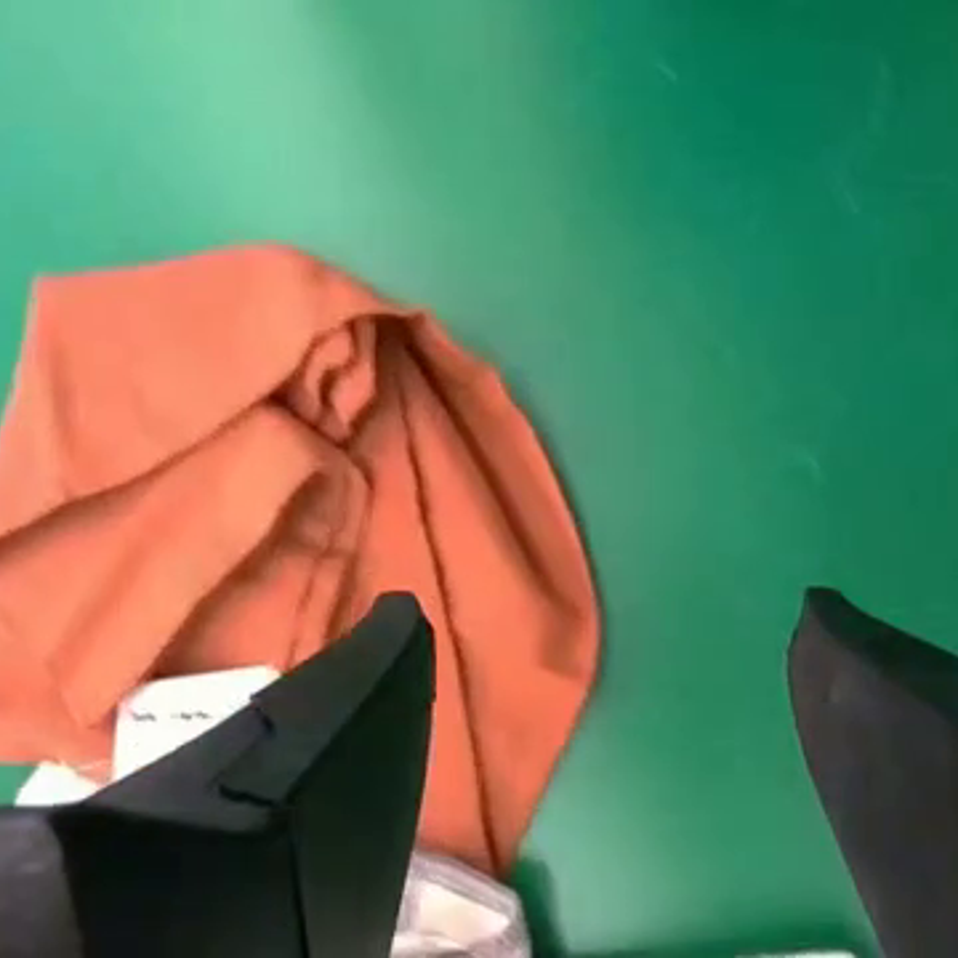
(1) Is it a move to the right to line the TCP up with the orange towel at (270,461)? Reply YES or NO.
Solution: NO
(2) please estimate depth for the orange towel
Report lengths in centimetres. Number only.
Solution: 23.7
